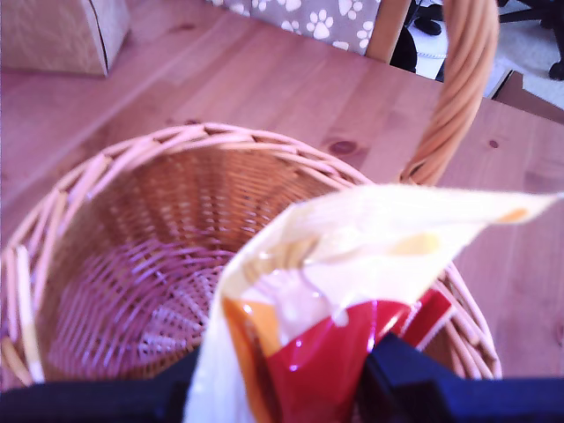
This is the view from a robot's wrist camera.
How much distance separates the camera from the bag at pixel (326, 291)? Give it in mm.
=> About 82 mm.
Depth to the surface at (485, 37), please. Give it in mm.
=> About 110 mm.
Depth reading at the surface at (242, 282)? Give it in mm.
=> About 82 mm.
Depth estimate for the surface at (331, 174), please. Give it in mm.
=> About 204 mm.
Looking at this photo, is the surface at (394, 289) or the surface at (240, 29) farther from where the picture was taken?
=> The surface at (240, 29).
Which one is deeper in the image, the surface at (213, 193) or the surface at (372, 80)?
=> The surface at (372, 80).
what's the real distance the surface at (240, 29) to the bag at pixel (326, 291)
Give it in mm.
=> About 472 mm.
